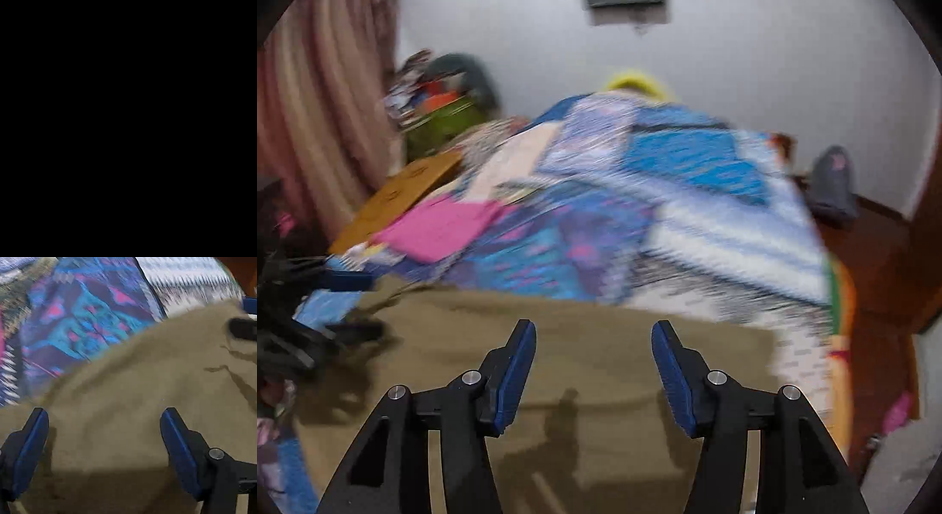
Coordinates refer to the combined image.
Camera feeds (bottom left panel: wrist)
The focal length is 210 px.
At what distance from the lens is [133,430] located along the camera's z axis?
15.1 centimetres

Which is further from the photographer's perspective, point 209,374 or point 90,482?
point 209,374

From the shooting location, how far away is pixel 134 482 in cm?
12.9

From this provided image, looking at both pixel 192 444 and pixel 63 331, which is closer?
pixel 192 444

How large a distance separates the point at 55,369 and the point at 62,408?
0.253 ft

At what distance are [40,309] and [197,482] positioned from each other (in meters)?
0.245

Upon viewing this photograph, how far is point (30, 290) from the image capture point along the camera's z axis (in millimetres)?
264

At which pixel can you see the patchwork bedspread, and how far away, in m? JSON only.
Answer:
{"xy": [97, 281], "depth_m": 0.263}

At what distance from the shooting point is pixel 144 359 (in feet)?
0.658

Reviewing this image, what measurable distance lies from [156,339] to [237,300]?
0.673ft

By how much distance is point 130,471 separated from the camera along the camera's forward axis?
13.2 centimetres

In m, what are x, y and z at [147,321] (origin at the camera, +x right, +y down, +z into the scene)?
(0.026, -0.084, 0.272)

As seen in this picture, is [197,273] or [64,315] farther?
[197,273]

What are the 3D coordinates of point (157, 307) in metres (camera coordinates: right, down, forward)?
(0.044, -0.111, 0.288)

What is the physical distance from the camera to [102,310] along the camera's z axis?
0.253m

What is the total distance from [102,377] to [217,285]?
334mm

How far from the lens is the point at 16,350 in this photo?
21.3cm

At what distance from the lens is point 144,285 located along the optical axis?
292 mm
